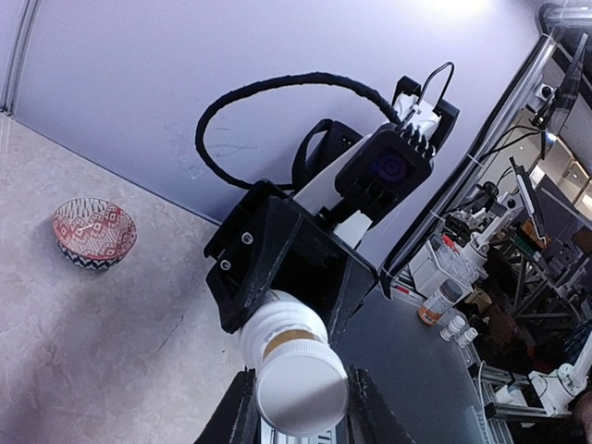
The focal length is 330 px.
Pixel (335, 36) lies at a distance from the patterned bowl @ (93, 233) of about 0.51m.
In the depth comparison of the patterned bowl @ (93, 233) and pixel (541, 422), the closer one is the patterned bowl @ (93, 233).
Looking at pixel (429, 408) and pixel (260, 197), what sits nearer the lens is pixel (260, 197).
Measured from the camera, pixel (335, 36) is 0.52m away.
Pixel (278, 125) sits 0.61m from the camera.
Pixel (385, 428) is at a depth of 0.06m.
From the viewpoint of this photo, pixel (169, 91) is 0.57m away.
Going straight from pixel (385, 428) to pixel (429, 408) covers 0.53m.
